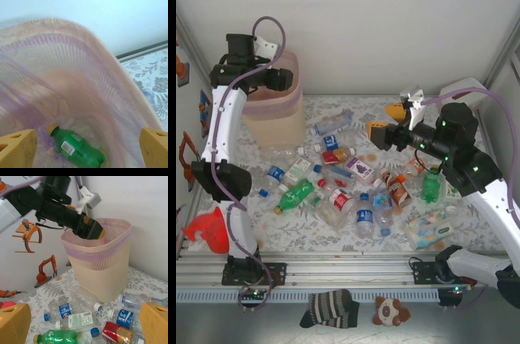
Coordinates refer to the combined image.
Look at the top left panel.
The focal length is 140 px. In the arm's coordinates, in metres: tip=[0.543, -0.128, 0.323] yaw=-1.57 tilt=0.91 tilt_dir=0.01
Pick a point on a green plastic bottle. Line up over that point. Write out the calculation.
Green plastic bottle: at (79, 150)
Going straight down, the gripper lands at: (89, 148)
Gap right in the picture ≈ -0.022 m
Gap up in the picture ≈ -0.004 m
Picture right, in the arm's axes = (cos(yaw), sin(yaw)) = (cos(-1.57), sin(-1.57)) = (0.001, -1.000)
Picture up, in the arm's axes = (-sin(yaw), cos(yaw)) = (1.000, 0.001)
Move = gap right × picture right + gap up × picture up = -0.022 × (0.001, -1.000) + (-0.004) × (1.000, 0.001) = (-0.004, 0.022) m
Target = tip + move = (0.543, -0.128) + (-0.004, 0.022) = (0.539, -0.106) m
Length of the move = √((-0.004)² + 0.022²) = 0.022 m
Lined up already (within 0.02 m)? 0.022 ≥ 0.02, so no
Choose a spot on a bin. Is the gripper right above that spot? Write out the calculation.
Bin: at (93, 63)
Going straight down, the gripper lands at: (89, 148)
Gap right in the picture ≈ 0.009 m
Gap up in the picture ≈ 0.095 m
Picture right, in the arm's axes = (cos(yaw), sin(yaw)) = (cos(-1.57), sin(-1.57)) = (0.001, -1.000)
Picture up, in the arm's axes = (-sin(yaw), cos(yaw)) = (1.000, 0.001)
Move = gap right × picture right + gap up × picture up = 0.009 × (0.001, -1.000) + 0.095 × (1.000, 0.001) = (0.095, -0.009) m
Target = tip + move = (0.543, -0.128) + (0.095, -0.009) = (0.638, -0.137) m
Length of the move = √(0.095² + (-0.009)²) = 0.095 m
Lined up (within 0.02 m)? 0.095 ≥ 0.02, so no
